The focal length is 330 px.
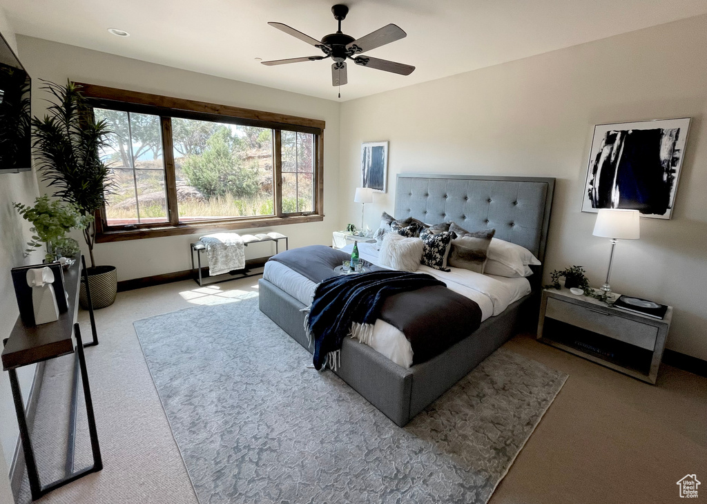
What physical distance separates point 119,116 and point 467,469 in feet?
15.4

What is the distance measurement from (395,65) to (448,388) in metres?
2.47

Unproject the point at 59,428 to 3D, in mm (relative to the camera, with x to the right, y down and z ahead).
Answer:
(-1730, 1037, 1928)

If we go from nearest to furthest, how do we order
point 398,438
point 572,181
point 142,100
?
1. point 398,438
2. point 572,181
3. point 142,100

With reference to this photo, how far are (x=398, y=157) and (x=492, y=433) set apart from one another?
3690 millimetres

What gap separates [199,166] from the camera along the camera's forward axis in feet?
14.6

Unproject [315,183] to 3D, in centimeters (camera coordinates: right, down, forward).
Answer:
(-66, -119, 567)

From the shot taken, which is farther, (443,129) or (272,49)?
(443,129)

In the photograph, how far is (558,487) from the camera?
5.46ft

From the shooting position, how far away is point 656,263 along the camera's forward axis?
270 centimetres

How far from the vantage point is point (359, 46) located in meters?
2.29

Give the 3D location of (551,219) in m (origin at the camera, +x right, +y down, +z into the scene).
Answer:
(1.98, -0.33, 3.27)

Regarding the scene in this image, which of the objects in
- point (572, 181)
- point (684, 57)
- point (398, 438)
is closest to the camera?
point (398, 438)

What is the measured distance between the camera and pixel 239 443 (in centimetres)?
187

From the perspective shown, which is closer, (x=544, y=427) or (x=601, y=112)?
(x=544, y=427)

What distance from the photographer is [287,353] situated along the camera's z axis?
2.79 m

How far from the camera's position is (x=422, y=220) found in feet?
14.0

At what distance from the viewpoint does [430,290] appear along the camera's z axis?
2527 millimetres

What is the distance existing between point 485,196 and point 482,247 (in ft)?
2.37

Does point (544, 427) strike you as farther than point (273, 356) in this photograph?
No

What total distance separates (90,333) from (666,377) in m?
4.90

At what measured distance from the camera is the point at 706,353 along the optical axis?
101 inches

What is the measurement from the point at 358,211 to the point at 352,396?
147 inches
